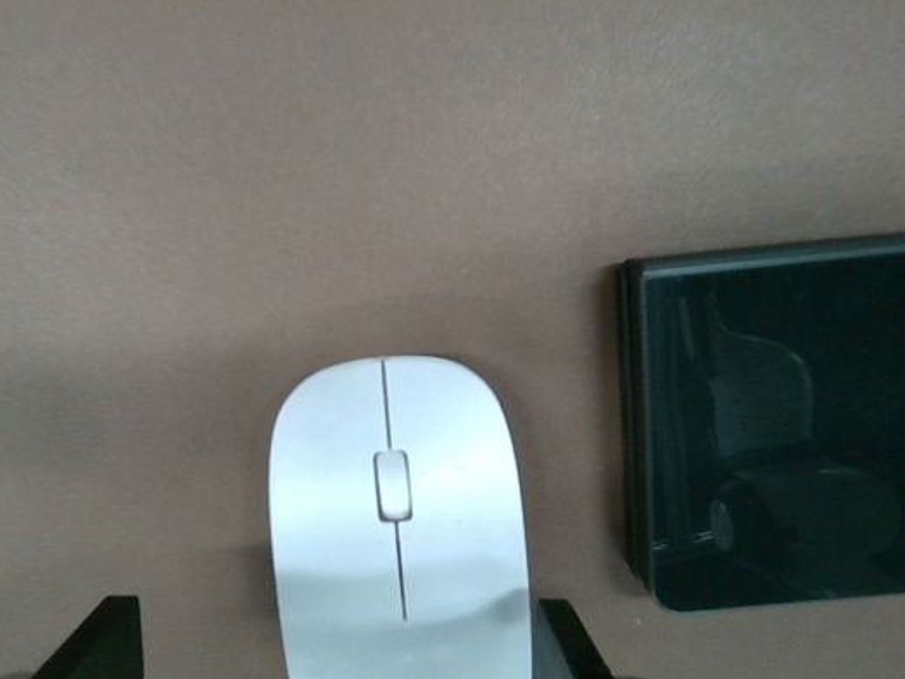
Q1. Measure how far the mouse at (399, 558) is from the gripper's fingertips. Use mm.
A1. 37 millimetres

